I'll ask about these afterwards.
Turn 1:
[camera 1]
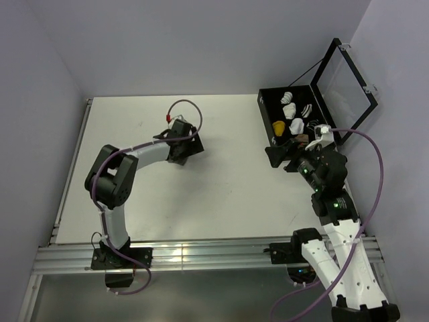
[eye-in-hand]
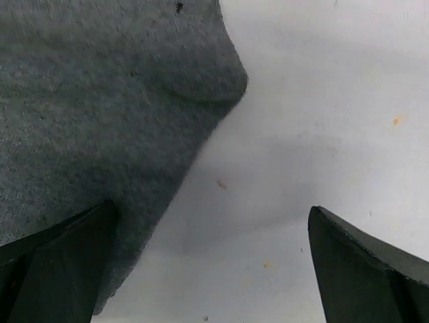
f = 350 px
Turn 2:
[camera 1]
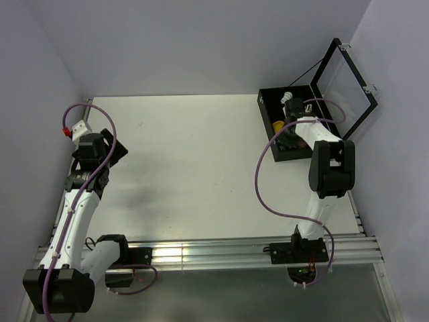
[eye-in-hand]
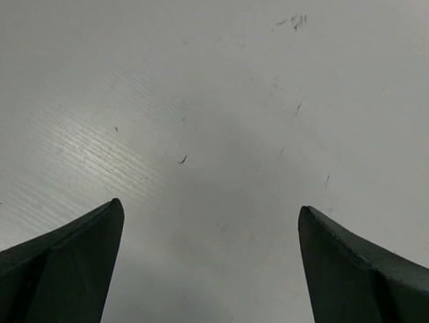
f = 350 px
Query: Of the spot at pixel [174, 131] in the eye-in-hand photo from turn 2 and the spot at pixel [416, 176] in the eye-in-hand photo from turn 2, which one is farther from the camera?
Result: The spot at pixel [416, 176] in the eye-in-hand photo from turn 2 is the farther one.
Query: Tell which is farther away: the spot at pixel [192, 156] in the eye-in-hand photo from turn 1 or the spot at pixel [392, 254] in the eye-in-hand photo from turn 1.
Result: The spot at pixel [192, 156] in the eye-in-hand photo from turn 1 sits farther back.
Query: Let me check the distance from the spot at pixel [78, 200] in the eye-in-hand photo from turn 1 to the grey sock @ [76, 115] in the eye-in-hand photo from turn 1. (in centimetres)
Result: Close to 3.4 cm.
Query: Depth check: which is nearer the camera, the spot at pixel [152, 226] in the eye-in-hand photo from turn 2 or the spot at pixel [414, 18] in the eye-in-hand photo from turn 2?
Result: The spot at pixel [152, 226] in the eye-in-hand photo from turn 2 is in front.
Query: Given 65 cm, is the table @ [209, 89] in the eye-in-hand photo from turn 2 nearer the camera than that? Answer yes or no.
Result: Yes.
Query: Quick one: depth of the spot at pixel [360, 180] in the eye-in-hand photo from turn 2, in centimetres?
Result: It's roughly 39.7 cm from the lens.
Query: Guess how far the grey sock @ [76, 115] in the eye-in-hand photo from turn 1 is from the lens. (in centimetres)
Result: The grey sock @ [76, 115] in the eye-in-hand photo from turn 1 sits about 13.1 cm away.
